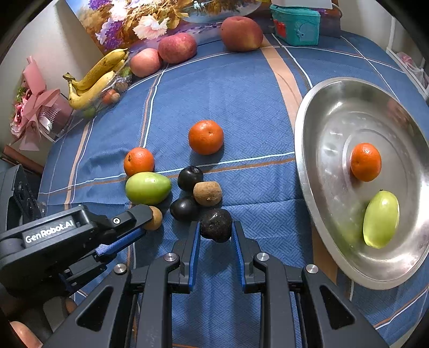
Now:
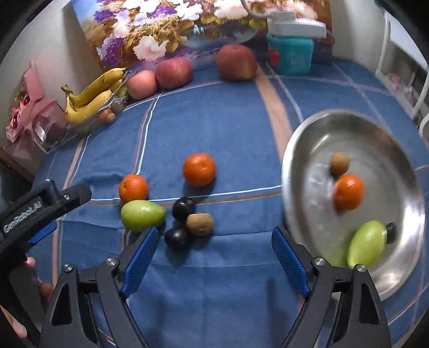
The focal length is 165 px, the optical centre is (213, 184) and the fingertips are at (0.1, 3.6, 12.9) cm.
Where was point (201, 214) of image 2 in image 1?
[208, 182]
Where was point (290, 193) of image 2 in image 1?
[303, 161]
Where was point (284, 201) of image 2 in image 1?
[297, 169]
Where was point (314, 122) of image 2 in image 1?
[325, 87]
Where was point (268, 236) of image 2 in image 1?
[280, 206]
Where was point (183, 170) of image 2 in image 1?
[189, 139]
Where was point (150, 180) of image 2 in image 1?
[157, 152]
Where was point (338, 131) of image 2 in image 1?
[350, 99]
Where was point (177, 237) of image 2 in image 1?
[183, 208]
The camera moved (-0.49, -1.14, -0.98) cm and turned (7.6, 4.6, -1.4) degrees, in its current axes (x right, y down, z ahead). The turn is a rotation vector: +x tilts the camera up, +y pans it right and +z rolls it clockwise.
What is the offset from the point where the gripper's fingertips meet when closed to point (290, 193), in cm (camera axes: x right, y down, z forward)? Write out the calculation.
Same point in image 1: (303, 161)
Lens distortion: too large to triangulate
Depth ≈ 13.3 cm
Right of the camera ≈ 6.7 cm
Down from the camera ≈ 0.8 cm
Offset = (right, down, depth) - fingertips = (6.7, 0.8, 13.3) - (0.1, 3.6, 12.9) = (6.6, -2.8, 0.4) cm
Is that point where the fingertips would close? no
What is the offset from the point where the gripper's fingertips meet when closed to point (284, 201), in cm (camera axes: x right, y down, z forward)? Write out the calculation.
Same point in image 1: (297, 169)
Lens distortion: too large to triangulate
Depth ≈ 13.2 cm
Right of the camera ≈ 6.1 cm
Down from the camera ≈ 1.5 cm
Offset = (right, down, depth) - fingertips = (6.1, 1.5, 13.2) - (0.1, 3.6, 12.9) = (6.0, -2.1, 0.3) cm
Is that point where the fingertips would close? no
